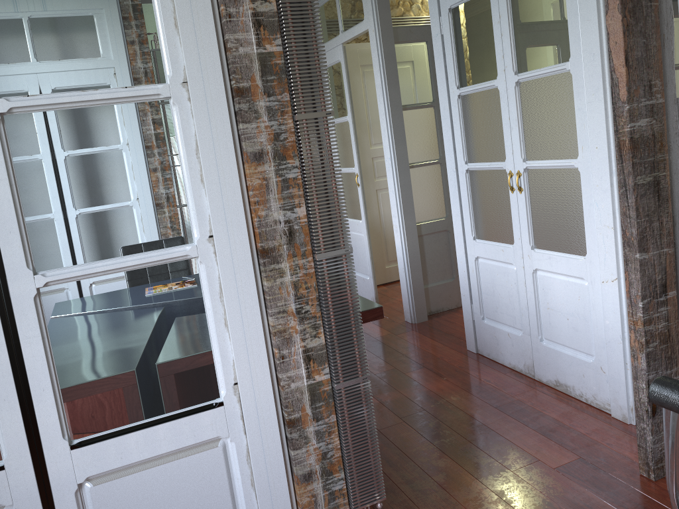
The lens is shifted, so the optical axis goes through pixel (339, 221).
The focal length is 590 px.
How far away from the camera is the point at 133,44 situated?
4.97ft

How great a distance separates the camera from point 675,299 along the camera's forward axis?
2.16 meters

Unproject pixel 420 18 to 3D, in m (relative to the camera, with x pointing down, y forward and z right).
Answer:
(-1.96, 5.66, 0.78)

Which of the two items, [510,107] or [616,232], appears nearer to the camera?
[616,232]

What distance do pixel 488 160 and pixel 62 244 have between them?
7.72ft

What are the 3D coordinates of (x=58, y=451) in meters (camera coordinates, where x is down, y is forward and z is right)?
(0.59, 1.50, -0.72)

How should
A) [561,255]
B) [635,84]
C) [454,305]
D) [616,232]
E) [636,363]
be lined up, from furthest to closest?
[454,305] > [561,255] > [616,232] > [636,363] > [635,84]

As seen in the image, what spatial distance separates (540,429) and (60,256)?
7.14ft

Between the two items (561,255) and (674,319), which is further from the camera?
(561,255)

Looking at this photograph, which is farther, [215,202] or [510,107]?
[510,107]

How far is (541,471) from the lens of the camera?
2.35 m

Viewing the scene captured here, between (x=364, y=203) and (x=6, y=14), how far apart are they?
3.64 meters

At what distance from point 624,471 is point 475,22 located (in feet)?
7.34

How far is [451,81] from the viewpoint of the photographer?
3396 millimetres

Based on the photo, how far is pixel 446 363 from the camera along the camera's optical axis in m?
3.56

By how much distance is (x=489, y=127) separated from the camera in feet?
10.4

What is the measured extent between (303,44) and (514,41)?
163 centimetres

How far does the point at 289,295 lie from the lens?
1.68 m

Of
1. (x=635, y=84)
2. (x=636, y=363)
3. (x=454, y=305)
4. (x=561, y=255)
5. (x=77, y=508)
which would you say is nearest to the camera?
(x=77, y=508)

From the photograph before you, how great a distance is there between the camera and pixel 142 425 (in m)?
1.58

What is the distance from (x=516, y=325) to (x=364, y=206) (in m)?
1.92

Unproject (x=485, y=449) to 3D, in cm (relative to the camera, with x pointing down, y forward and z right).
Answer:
(100, 256, 63)

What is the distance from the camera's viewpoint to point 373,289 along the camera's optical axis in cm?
497
